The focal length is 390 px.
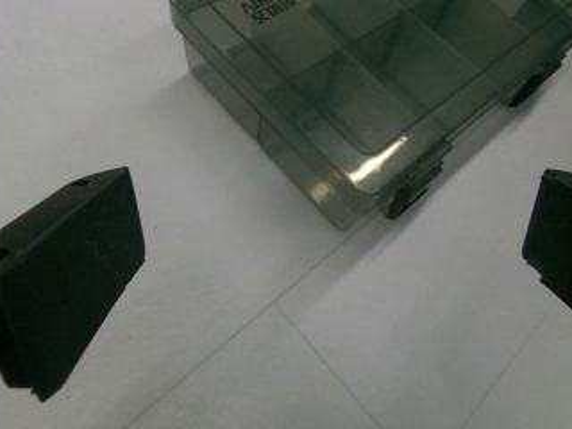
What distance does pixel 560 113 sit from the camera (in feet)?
0.776

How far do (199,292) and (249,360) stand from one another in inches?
1.42

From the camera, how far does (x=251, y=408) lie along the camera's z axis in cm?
15.4

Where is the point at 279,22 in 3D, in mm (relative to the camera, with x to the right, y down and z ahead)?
(-3, -91, 182)

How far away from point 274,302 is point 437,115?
4.31 inches

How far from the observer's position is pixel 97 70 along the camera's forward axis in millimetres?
212

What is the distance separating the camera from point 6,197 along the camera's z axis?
179 millimetres

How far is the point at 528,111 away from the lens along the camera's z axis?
0.234 m

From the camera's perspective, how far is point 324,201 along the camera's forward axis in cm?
18.1

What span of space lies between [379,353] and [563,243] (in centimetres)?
10.7

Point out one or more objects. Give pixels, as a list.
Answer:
- compartment box (385,84)

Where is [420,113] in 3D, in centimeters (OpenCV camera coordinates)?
(5.9, -4.4, 16.6)

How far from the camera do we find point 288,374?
16.1 cm

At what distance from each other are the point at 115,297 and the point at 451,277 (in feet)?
0.513

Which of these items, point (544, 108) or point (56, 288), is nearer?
point (56, 288)

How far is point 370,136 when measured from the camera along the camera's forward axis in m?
0.159

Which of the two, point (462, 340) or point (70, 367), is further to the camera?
point (462, 340)

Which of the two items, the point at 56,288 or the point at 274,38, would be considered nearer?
the point at 56,288
